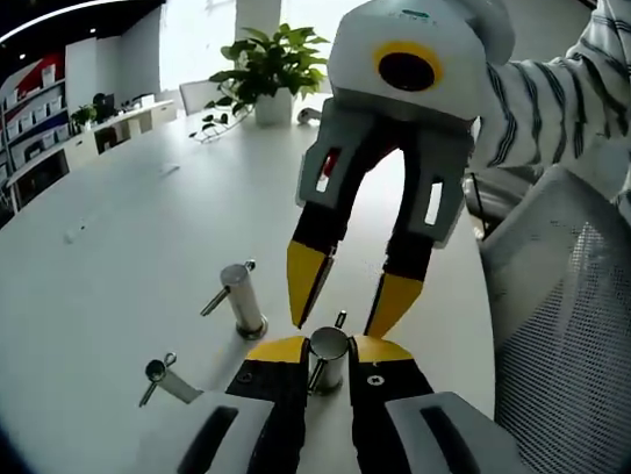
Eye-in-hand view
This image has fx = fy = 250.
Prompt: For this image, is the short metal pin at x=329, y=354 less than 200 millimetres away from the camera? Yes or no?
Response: yes

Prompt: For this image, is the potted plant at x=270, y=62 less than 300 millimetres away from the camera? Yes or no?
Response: no

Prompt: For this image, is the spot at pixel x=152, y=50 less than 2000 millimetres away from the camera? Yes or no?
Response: no

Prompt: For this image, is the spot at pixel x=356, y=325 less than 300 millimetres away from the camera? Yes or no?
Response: yes

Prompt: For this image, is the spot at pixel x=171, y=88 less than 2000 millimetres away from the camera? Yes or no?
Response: no

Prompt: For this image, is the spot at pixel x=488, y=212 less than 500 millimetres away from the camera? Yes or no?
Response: no

